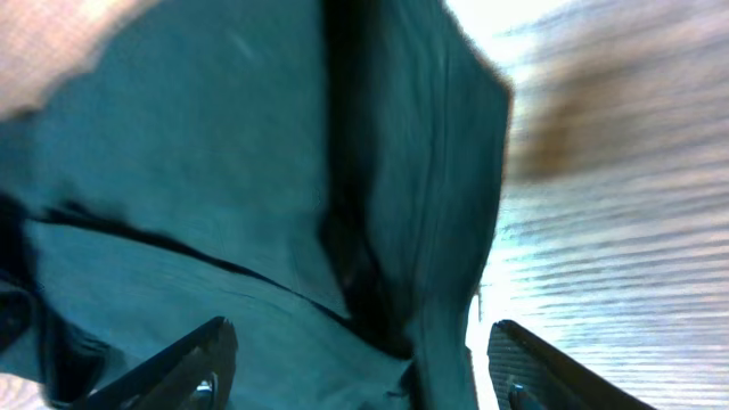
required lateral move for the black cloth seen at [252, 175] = left
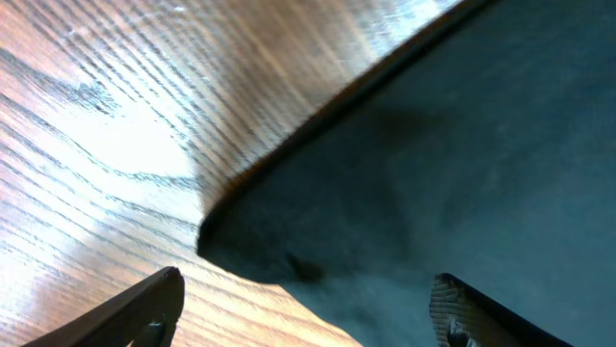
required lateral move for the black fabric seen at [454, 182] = right
